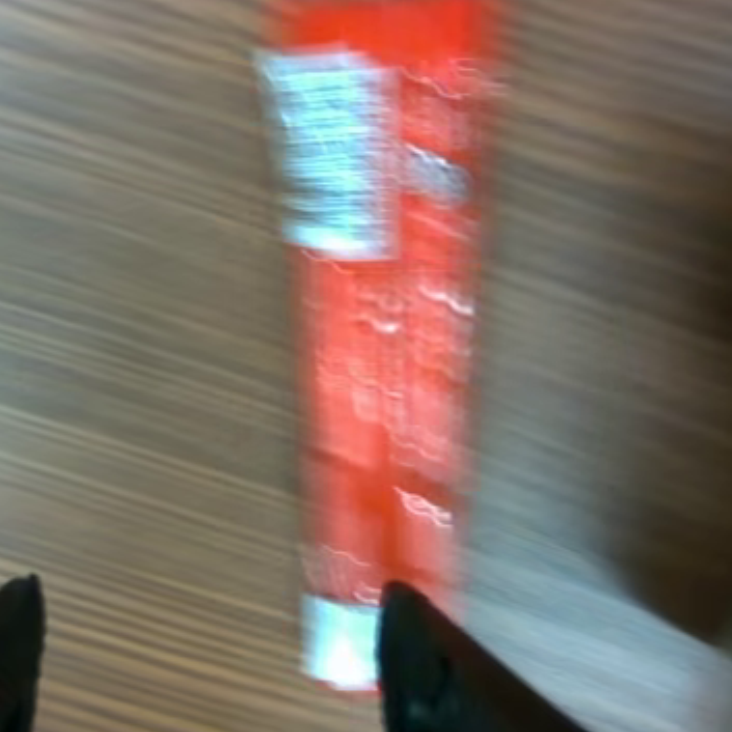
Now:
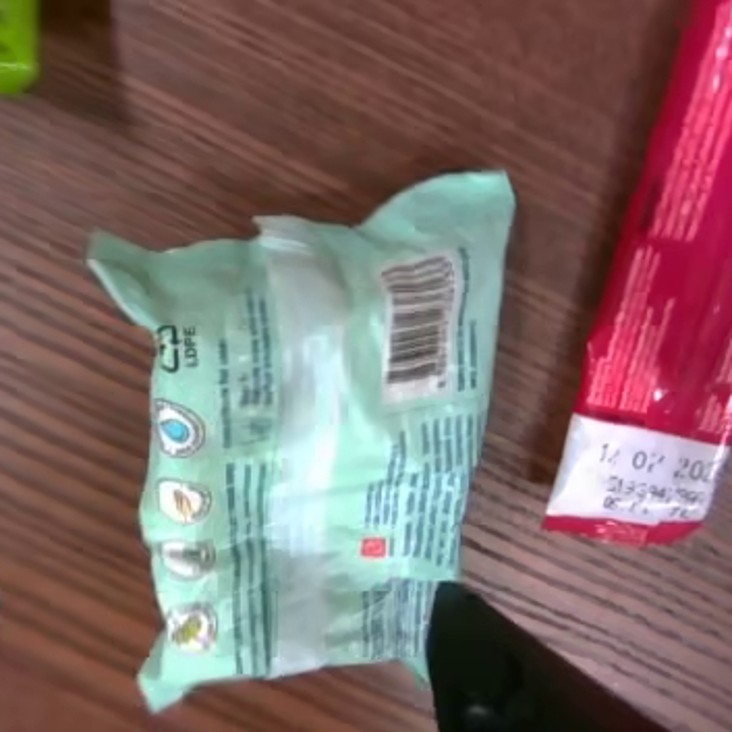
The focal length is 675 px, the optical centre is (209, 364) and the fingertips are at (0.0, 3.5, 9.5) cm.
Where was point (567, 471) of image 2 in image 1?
[315, 645]
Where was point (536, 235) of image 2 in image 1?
[232, 442]
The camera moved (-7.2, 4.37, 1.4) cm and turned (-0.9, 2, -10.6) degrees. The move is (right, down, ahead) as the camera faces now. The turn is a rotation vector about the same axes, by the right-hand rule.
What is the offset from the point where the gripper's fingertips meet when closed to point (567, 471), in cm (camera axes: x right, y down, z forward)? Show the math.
Same point in image 1: (315, 645)
Lens distortion: small
With the camera's turn undone = (315, 645) rotated by (0.9, -2, 10.6) degrees = (239, 644)
Disparity in x = 239 - 567 = -328 px
Pixels from centre = 239 - 209 = 30 px
Depth = (focal length * move right - pixels from centre * move ahead) / disparity = (675 * (-7.2) - 30 * 1.4) / (-328) = (-4860 - 42) / (-328) = -4902 / (-328) = 14.9 cm
Right of the camera = (x - centre x) * depth / focal length = (567 - 209) * 14.9 / 675 = 7.9 cm
Down from the camera = (y - centre y) * depth / focal length = (471 - 364) * 14.9 / 675 = 2.4 cm
From the fingertips = (right, down, depth) - fingertips = (7.9, 2.4, 14.9) - (0.0, 3.5, 9.5) = (7.9, -1.1, 5.4) cm
If I closed now, would that point be between the fingertips? no
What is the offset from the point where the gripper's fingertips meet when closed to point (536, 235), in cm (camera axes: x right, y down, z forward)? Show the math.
Same point in image 1: (232, 442)
Lens distortion: small
With the camera's turn undone = (232, 442) rotated by (0.9, -2, 10.6) degrees = (195, 432)
Disparity in x = 195 - 536 = -341 px
Pixels from centre = 195 - 209 = -14 px
Depth = (focal length * move right - pixels from centre * move ahead) / disparity = (675 * (-7.2) - (-14) * 1.4) / (-341) = (-4860 - (-19.6)) / (-341) = -4840.4 / (-341) = 14.2 cm
Right of the camera = (x - centre x) * depth / focal length = (536 - 209) * 14.2 / 675 = 6.9 cm
Down from the camera = (y - centre y) * depth / focal length = (235 - 364) * 14.2 / 675 = -2.7 cm
From the fingertips = (right, down, depth) - fingertips = (6.9, -2.7, 14.2) - (0.0, 3.5, 9.5) = (6.9, -6.2, 4.7) cm
If I closed now, would that point be between the fingertips? no
